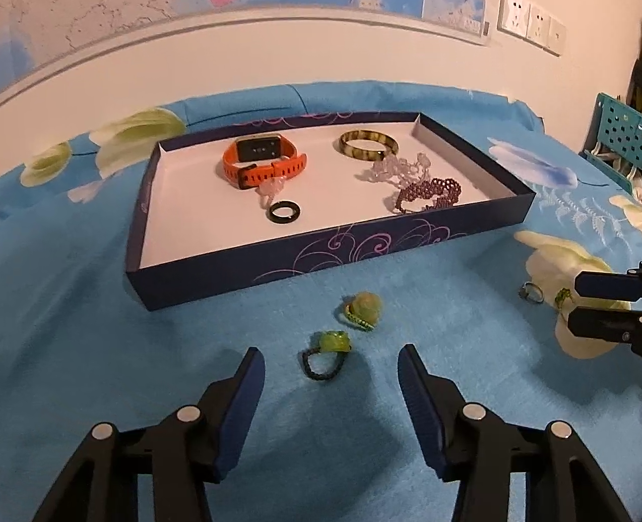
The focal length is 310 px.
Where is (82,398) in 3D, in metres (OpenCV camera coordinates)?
(-0.124, 0.069, 0.113)

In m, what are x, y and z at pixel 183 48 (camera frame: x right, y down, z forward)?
(-0.163, -0.251, 0.275)

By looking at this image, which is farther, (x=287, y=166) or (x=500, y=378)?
(x=287, y=166)

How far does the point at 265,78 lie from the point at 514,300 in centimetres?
36.5

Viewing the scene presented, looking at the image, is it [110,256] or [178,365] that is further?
[110,256]

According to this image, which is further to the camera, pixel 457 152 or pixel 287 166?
pixel 457 152

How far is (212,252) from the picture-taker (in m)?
0.147

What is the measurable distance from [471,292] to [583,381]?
0.096 meters

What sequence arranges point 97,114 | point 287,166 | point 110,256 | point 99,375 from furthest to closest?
point 97,114 → point 287,166 → point 110,256 → point 99,375

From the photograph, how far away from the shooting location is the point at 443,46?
0.379m

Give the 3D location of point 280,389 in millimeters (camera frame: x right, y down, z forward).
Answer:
(-18, 57, 130)

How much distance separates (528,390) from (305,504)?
0.407ft

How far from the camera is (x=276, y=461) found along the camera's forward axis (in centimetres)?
10.6

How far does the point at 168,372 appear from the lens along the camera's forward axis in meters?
0.131

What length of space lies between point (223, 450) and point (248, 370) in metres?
0.035

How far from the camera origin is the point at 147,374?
0.422ft

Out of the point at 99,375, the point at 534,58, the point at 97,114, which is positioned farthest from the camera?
the point at 534,58

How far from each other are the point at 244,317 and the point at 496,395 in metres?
0.136

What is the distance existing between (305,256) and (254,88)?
289mm

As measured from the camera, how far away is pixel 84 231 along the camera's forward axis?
0.204 m

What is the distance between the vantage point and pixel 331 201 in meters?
0.233

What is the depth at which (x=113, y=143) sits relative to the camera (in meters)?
0.291

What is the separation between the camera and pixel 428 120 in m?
0.321
